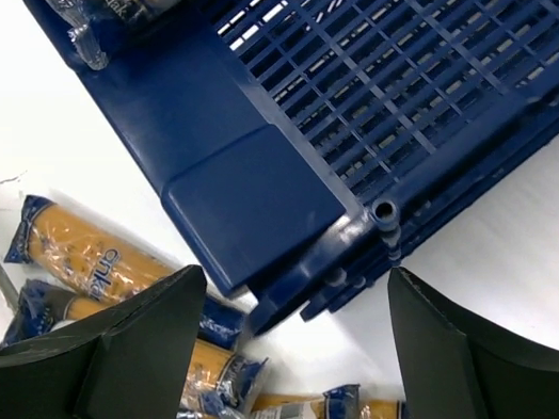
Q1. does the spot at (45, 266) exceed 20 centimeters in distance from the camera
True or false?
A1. True.

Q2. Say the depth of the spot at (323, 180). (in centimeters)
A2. 18.4

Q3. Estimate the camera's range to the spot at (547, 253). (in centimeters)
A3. 34.3

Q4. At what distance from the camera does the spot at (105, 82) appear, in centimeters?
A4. 21.9

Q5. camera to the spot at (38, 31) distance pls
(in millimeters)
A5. 549

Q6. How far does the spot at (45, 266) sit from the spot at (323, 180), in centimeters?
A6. 38.5

